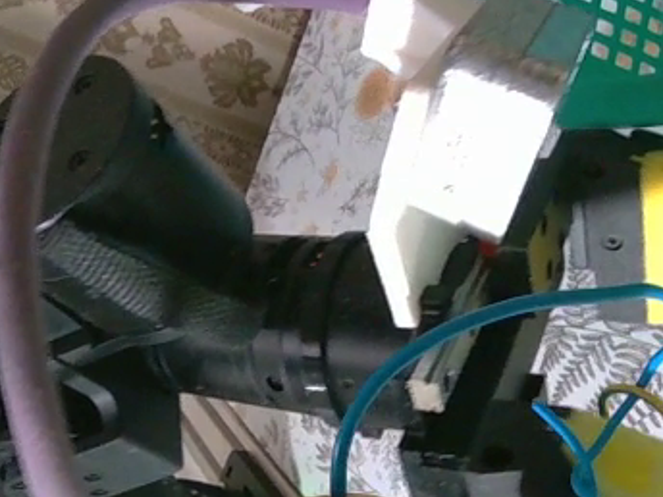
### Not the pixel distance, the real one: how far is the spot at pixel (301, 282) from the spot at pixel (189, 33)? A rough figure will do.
0.54 metres

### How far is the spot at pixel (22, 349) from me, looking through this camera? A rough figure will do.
0.12 metres

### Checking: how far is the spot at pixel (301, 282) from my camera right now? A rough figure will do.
0.21 metres

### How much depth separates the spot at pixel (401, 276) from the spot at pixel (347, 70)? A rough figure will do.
0.41 metres

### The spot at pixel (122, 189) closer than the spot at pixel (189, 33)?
yes

